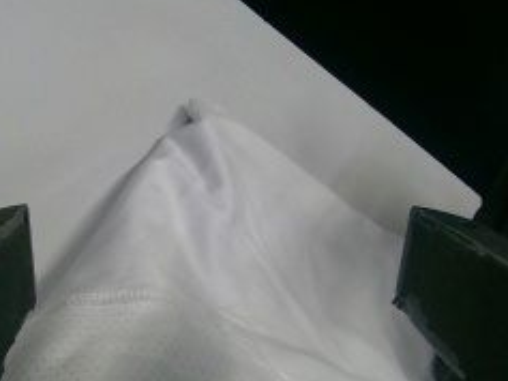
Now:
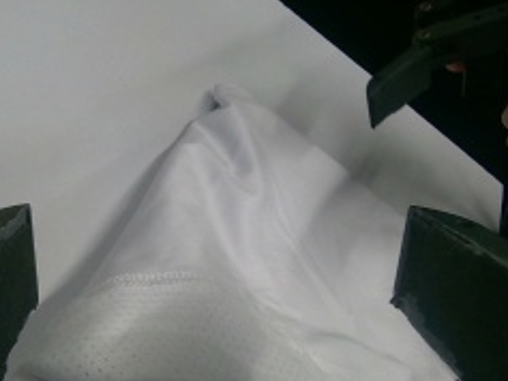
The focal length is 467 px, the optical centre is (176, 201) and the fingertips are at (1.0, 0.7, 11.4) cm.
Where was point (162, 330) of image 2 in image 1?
[111, 352]
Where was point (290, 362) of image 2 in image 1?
out of view
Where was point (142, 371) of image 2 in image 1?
out of view
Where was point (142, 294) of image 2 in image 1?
[94, 314]
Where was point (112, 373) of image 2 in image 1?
out of view
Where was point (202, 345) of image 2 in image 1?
[152, 367]
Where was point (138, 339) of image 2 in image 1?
[84, 361]
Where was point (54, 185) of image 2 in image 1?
[29, 194]
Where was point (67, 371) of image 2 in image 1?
out of view
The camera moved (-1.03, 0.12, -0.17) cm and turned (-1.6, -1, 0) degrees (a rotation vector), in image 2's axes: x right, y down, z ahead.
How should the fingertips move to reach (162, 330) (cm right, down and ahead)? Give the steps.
Match in image 1: (111, 352)
Lens distortion: small
Without the rotation = (111, 352) rotated by (1.6, 1, 0) degrees = (120, 337)
Disparity in x = 120 - 162 = -42 px
Pixels from centre = 120 - 176 = -56 px
Depth = (focal length · move right - pixels from centre · move ahead) / disparity = (467 · (-1.03) - (-56) · (-0.17)) / (-42) = (-481.01 - 9.52) / (-42) = -490.53 / (-42) = 11.7 cm
Right of the camera = (x - centre x) · depth / focal length = (162 - 176) · 11.7 / 467 = -0.4 cm
Down from the camera = (y - centre y) · depth / focal length = (330 - 201) · 11.7 / 467 = 3.2 cm
From the fingertips = (right, down, depth) - fingertips = (-0.4, 3.2, 11.7) - (1.0, 0.7, 11.4) = (-1.4, 2.5, 0.3) cm
Would closing now pinch that exact spot? no
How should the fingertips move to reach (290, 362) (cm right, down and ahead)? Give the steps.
Match in image 1: out of view, so can't triangulate
Depth ≈ 13.0 cm
Right of the camera = (x - centre x) · depth / focal length = (290 - 176) · 13.0 / 467 = 3.2 cm
Down from the camera = (y - centre y) · depth / focal length = (362 - 201) · 13.0 / 467 = 4.5 cm
From the fingertips = (right, down, depth) - fingertips = (3.2, 4.5, 13.0) - (1.0, 0.7, 11.4) = (2.2, 3.8, 1.6) cm
Would closing now pinch that exact spot? no
